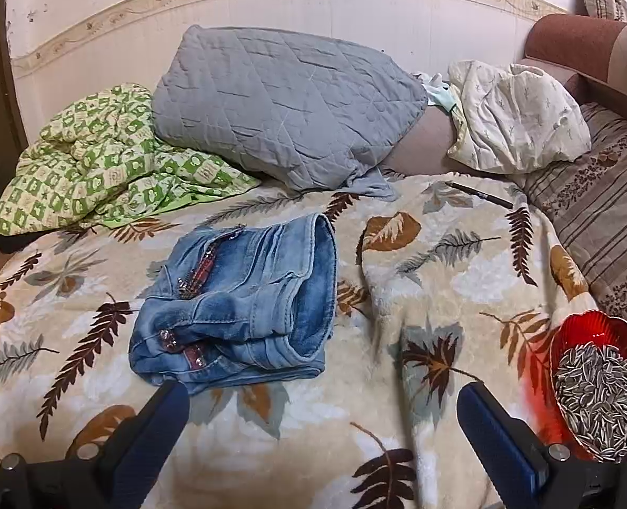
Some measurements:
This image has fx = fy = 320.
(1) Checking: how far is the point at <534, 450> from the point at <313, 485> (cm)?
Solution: 22 cm
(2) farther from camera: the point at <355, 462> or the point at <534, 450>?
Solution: The point at <355, 462>
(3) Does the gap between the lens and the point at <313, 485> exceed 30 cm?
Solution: No
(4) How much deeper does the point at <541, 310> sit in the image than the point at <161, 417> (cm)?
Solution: 27 cm
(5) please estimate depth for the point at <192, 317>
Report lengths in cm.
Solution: 26 cm
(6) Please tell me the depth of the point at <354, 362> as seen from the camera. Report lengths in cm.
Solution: 31 cm
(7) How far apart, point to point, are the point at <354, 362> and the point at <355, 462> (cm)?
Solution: 11 cm
